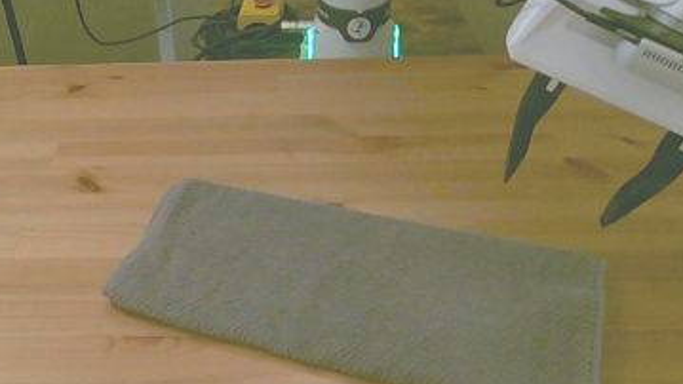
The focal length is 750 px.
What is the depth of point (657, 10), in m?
0.521
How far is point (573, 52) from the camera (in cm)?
54.9
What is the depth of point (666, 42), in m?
0.530
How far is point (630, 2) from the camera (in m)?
0.515
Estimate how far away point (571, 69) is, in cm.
55.4
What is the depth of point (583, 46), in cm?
54.6
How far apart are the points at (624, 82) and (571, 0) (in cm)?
7.3
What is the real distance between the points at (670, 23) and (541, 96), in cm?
10.1
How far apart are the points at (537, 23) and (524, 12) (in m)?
0.013
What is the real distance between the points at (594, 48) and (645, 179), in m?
0.117
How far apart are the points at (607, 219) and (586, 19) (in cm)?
16.8
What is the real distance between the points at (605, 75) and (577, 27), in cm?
4.2
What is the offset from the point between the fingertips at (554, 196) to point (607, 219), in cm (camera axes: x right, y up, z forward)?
3.5, -1.6, -1.7
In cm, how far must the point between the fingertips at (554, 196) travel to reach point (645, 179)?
6.9
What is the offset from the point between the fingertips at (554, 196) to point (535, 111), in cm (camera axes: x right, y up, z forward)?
-2.9, 7.0, -3.4
